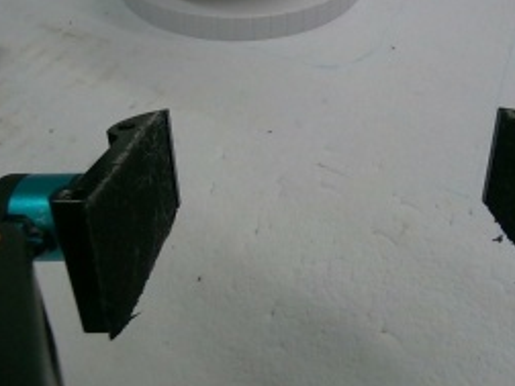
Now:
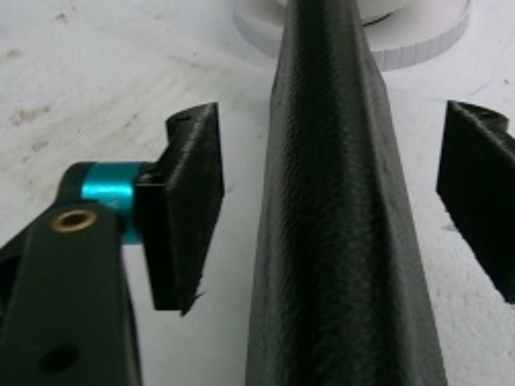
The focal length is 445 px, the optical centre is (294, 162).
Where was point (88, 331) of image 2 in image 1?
on the gripper
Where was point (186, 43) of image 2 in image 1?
[62, 11]
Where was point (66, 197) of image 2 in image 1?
on the gripper
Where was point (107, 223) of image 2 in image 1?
on the gripper
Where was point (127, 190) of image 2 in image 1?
on the gripper
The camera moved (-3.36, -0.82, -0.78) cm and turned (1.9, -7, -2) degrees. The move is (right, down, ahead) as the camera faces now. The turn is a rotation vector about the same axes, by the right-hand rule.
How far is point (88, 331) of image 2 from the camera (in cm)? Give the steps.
In image 1: it moves with the camera, so can't triangulate
Depth ≈ 5.4 cm
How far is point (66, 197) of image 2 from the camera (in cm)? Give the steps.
In image 1: it moves with the camera, so can't triangulate
Depth ≈ 8.3 cm
